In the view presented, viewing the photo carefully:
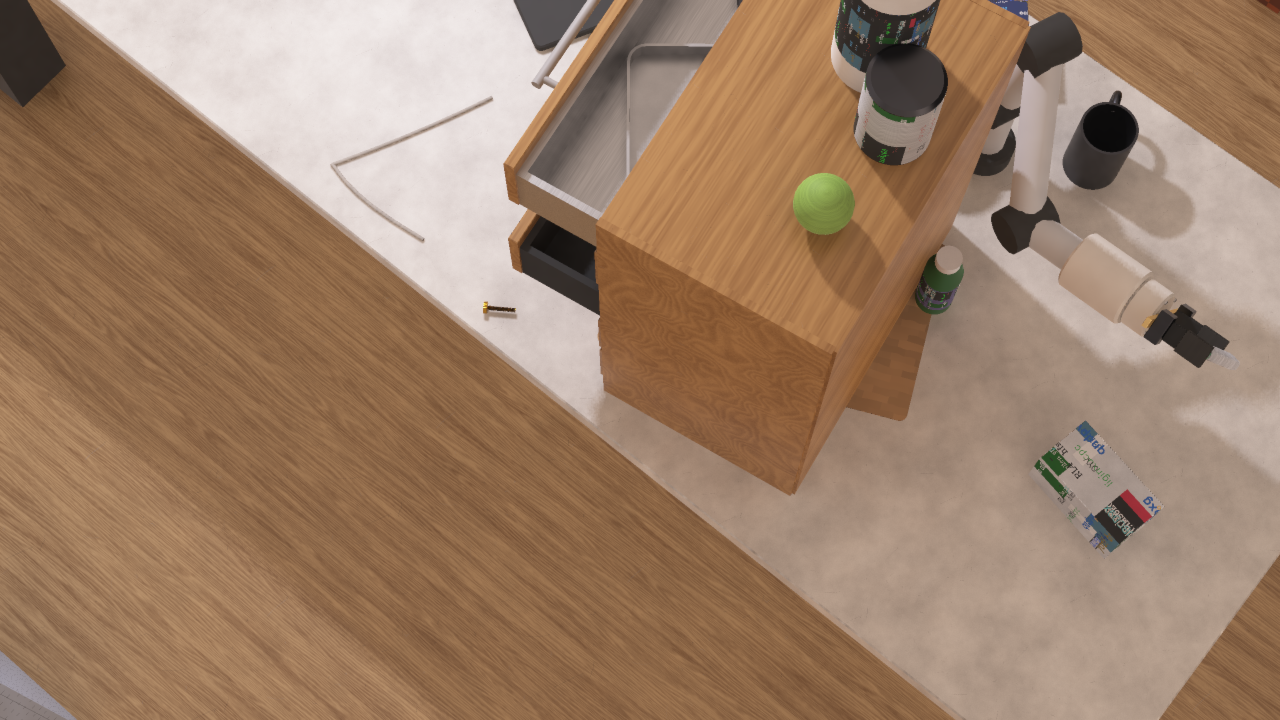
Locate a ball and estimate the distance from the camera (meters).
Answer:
(823, 203), 1.744 meters

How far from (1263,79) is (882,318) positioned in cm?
138.3

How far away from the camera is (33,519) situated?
2.888 metres

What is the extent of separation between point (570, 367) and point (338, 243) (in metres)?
0.883

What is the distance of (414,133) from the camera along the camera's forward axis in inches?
93.13

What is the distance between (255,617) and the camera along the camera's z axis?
2841 millimetres

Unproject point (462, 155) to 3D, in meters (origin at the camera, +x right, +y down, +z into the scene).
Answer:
(-0.218, -0.251, 2.361)

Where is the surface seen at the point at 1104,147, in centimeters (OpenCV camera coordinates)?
(57.1, -26.1, 236.2)

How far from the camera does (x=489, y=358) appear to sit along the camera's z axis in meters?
2.975

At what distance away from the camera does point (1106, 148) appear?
236.2cm

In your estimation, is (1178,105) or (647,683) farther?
(1178,105)

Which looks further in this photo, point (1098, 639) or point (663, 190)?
point (1098, 639)

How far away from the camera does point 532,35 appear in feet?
7.880

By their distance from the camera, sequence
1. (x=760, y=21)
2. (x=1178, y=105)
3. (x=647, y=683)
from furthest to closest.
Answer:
(x=1178, y=105), (x=647, y=683), (x=760, y=21)

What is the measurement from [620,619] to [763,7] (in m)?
1.221

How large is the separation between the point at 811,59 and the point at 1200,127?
1.460m

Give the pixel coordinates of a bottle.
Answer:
[940, 280]

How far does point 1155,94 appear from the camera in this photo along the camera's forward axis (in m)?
3.127

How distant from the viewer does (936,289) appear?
222.0 cm
